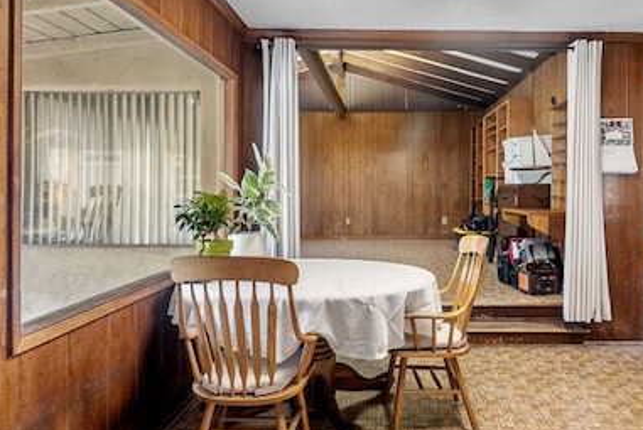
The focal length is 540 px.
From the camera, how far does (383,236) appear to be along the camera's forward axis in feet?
32.2

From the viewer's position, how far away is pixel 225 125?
12.8ft

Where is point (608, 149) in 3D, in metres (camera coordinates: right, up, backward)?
(2.16, 0.49, -3.78)

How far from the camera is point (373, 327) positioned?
228 cm

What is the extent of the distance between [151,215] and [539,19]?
11.5ft

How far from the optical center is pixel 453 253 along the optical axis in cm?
791

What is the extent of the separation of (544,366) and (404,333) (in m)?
1.49

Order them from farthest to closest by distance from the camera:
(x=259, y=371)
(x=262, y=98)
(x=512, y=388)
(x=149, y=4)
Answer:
(x=262, y=98) → (x=512, y=388) → (x=149, y=4) → (x=259, y=371)

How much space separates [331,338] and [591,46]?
302cm

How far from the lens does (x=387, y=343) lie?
2341mm

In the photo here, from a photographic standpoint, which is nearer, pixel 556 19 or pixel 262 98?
pixel 556 19

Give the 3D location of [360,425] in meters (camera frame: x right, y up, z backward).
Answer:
(0.21, -1.05, -2.75)

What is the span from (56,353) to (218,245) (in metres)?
0.97

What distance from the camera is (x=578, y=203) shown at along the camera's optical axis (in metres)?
3.79

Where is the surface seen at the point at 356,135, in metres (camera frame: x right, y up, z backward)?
(0.68, 1.47, -9.81)

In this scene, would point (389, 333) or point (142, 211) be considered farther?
point (142, 211)

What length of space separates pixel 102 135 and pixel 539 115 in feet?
14.0

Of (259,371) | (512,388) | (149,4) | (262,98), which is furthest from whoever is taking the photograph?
(262,98)

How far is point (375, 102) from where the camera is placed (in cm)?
961

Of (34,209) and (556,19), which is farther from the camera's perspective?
(34,209)

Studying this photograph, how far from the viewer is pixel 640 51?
3777 millimetres

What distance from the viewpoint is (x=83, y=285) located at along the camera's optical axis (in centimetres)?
383

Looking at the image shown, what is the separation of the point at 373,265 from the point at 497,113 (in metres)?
4.54
